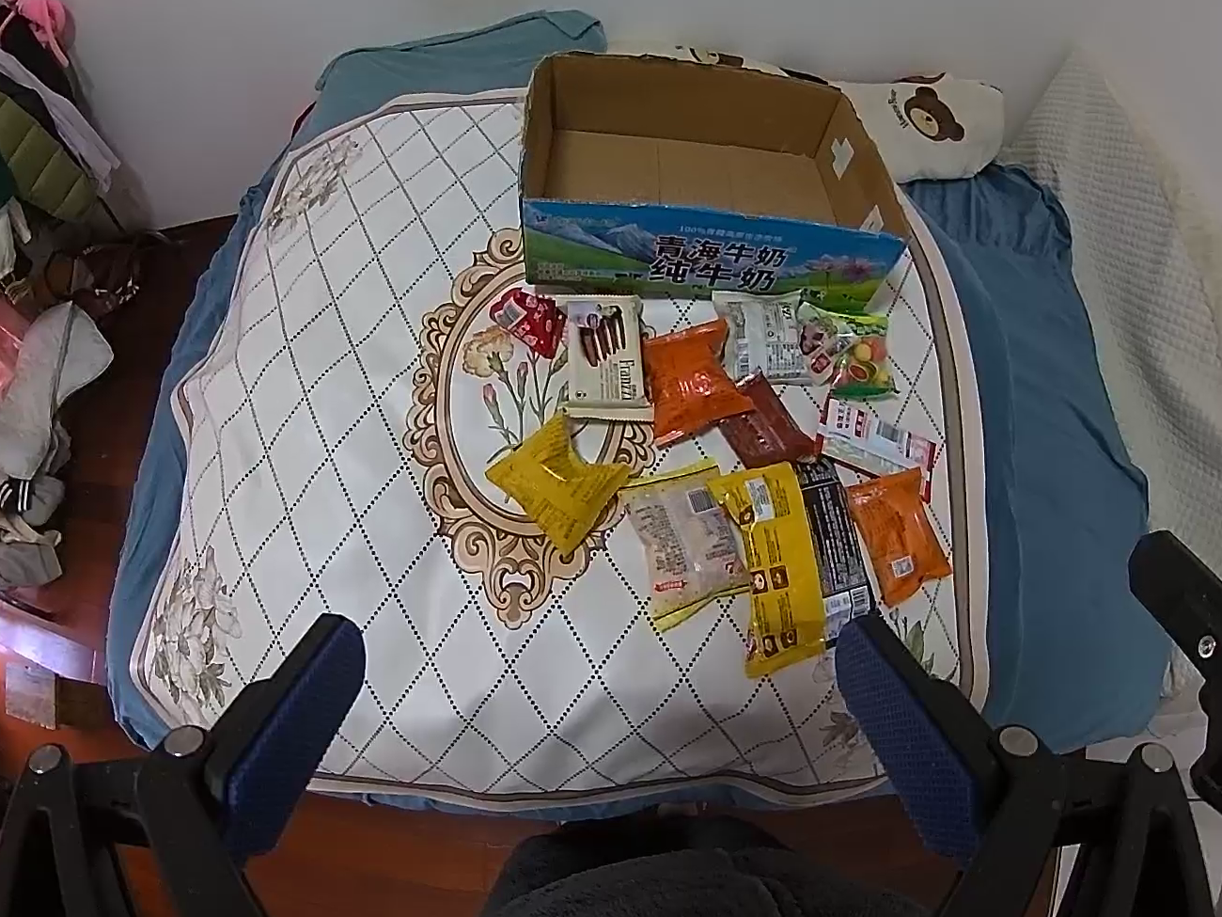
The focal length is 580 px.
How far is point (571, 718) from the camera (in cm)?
40.4
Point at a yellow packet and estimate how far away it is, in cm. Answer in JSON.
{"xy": [789, 568], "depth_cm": 42.1}
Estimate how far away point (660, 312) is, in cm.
48.9
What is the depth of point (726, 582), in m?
0.420
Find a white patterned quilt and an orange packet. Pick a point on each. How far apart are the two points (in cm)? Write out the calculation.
White patterned quilt: at (350, 407), depth ~ 45.2 cm
Orange packet: at (705, 399), depth ~ 45.7 cm
Difference in the image plane ~ 29.4 cm
Depth difference = 45.7 - 45.2 = 0.5 cm
Straight-line distance = sqrt(difference in the image plane**2 + depth difference**2) = sqrt(29.4**2 + 0.5**2) = 29.4 cm
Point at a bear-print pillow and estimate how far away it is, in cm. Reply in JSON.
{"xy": [940, 127], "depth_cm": 90.6}
